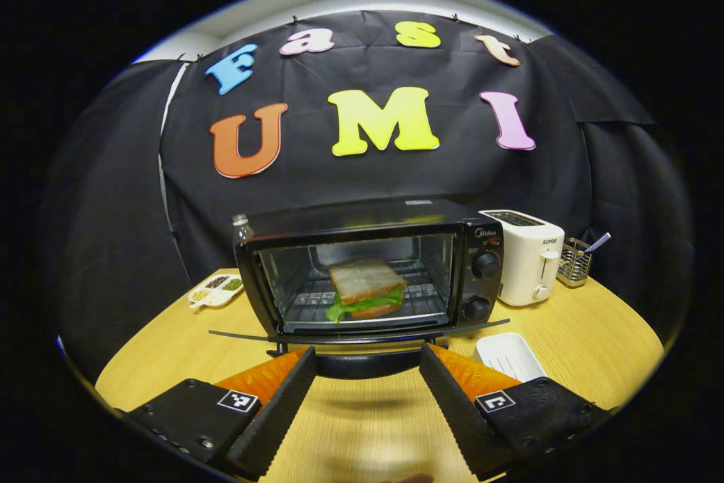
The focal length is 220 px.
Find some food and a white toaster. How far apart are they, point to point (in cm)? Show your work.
Food: at (366, 282), depth ≈ 29.9 cm
White toaster: at (533, 237), depth ≈ 26.5 cm
Gap across the image ≈ 25.7 cm
Depth gap = 29.9 - 26.5 = 3.4 cm
Total distance = √(gap across the image² + depth gap²) = √(25.7² + 3.4²) = 25.9 cm
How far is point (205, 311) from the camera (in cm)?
38.8
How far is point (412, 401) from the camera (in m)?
0.20
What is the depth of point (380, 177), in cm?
63.1
